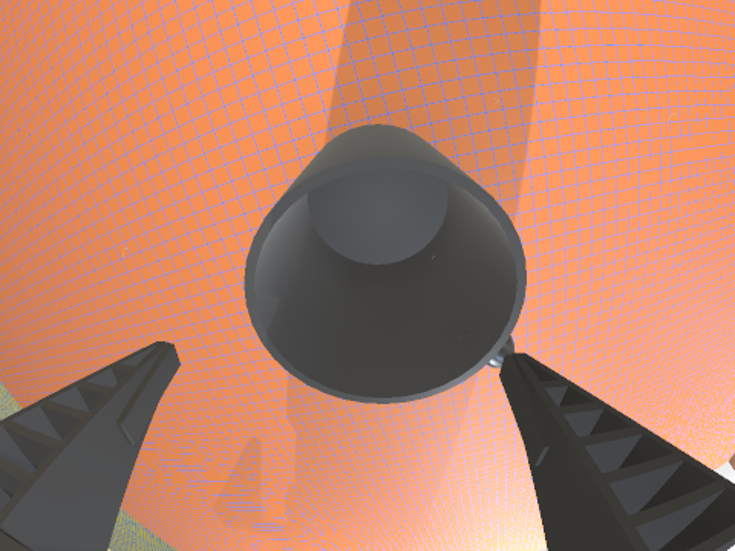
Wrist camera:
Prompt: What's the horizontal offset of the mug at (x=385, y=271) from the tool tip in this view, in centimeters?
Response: right: 1.6

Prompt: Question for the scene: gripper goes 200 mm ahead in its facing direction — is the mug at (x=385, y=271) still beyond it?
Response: no

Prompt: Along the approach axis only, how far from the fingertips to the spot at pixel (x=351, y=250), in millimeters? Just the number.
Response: 115

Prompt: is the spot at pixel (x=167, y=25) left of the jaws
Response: yes

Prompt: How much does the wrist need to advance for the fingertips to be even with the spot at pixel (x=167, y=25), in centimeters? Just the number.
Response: 11.5

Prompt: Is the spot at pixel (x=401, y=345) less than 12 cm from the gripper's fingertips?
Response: yes

